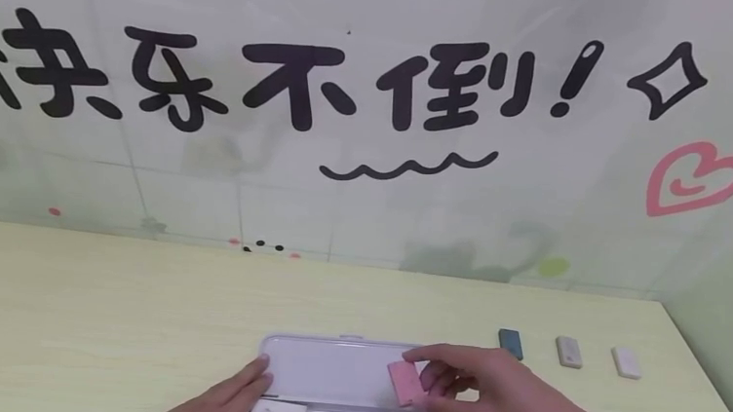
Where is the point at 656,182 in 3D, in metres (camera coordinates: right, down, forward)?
(0.336, -0.031, 0.514)

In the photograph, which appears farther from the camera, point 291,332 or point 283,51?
point 291,332

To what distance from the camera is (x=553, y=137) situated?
1.613 ft

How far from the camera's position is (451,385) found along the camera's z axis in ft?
1.31

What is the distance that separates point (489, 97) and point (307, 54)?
0.18 meters

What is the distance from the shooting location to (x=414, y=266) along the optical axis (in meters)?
0.63

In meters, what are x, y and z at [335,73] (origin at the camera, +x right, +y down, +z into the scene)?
(-0.029, -0.138, 0.442)

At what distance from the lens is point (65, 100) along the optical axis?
48.5cm

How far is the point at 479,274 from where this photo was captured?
2.077ft

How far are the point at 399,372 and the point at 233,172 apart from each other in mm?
312

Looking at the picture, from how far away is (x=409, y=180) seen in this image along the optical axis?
53.0 centimetres

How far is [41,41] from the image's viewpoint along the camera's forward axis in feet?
1.47

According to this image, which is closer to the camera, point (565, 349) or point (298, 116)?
point (298, 116)

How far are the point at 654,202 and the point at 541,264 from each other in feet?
0.53

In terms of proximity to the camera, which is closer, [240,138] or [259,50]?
[259,50]

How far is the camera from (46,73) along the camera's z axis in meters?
0.47

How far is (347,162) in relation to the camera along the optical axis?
51.0 cm

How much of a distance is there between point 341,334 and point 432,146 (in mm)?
259

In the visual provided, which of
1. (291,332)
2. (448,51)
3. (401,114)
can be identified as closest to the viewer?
(448,51)

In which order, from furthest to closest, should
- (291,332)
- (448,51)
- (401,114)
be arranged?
(291,332) → (401,114) → (448,51)

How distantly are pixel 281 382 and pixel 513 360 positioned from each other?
240mm

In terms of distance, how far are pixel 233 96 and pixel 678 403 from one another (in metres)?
0.63

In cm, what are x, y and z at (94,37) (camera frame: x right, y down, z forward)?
(-24.8, -17.0, 44.0)
